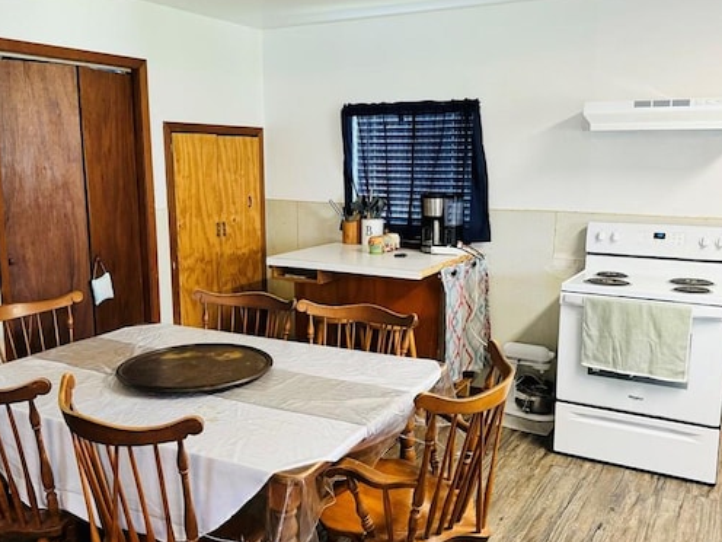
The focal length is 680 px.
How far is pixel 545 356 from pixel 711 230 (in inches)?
41.7

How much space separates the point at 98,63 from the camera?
3.50 meters

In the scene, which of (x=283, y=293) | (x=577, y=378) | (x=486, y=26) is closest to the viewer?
(x=577, y=378)

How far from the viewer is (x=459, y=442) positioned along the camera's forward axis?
2.81 m

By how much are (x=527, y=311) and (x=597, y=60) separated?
4.71ft

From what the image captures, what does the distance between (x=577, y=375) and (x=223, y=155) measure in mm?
2525

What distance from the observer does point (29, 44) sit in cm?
314

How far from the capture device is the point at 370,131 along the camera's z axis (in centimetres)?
439

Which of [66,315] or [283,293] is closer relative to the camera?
[66,315]

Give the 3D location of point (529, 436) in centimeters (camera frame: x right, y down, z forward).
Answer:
(91, 89, 372)

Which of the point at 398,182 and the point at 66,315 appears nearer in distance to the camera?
the point at 66,315

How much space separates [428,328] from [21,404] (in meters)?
2.15

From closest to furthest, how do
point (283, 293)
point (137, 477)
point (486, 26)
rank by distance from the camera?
point (137, 477), point (486, 26), point (283, 293)

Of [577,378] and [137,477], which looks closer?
[137,477]

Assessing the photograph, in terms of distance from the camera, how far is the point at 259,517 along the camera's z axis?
185cm

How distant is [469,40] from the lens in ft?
13.1

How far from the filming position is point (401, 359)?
244cm

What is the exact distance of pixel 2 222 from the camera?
3.08 metres

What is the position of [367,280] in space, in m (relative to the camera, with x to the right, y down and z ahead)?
(0.03, 0.05, 3.71)

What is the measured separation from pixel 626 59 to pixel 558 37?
1.27 feet

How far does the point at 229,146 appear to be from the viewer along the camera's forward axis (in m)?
4.43

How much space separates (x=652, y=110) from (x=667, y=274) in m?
0.87

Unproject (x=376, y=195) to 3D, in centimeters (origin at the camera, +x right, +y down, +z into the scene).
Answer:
(10, -48, 435)
